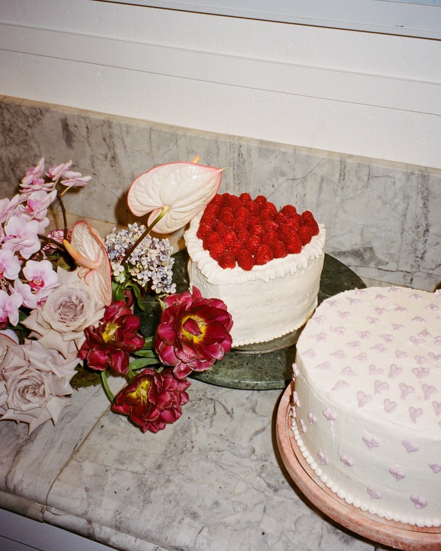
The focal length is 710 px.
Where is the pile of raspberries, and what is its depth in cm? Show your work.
Pixel: (253, 231)
Edge pixels: (198, 230), (318, 232)
Apparent size = sqrt((318 - 198)^2 + (232 - 230)^2) = 120 px
True size ≈ 14.8 cm
Distance = focal length * true size / apparent size = 710 * 14.8 / 120 = 87.6 cm
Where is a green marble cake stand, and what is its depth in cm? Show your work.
Pixel: (252, 356)
Edge pixels: (145, 335), (365, 285)
Apparent size = sqrt((365 - 145)^2 + (335 - 285)^2) = 226 px
True size ≈ 27.8 cm
Distance = focal length * true size / apparent size = 710 * 27.8 / 226 = 87.3 cm
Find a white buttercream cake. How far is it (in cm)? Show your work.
Pixel: (260, 287)
Edge pixels: (188, 274), (316, 298)
Apparent size = sqrt((316 - 188)^2 + (298 - 274)^2) = 130 px
True size ≈ 15.9 cm
Distance = focal length * true size / apparent size = 710 * 15.9 / 130 = 86.8 cm
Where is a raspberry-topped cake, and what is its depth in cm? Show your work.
Pixel: (257, 264)
Edge pixels: (214, 198), (297, 327)
Apparent size = sqrt((297 - 214)^2 + (327 - 198)^2) = 153 px
True size ≈ 19.0 cm
Distance = focal length * true size / apparent size = 710 * 19.0 / 153 = 88.2 cm
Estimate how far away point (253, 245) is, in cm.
84.4
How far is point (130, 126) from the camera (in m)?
1.06
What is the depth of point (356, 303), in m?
0.76
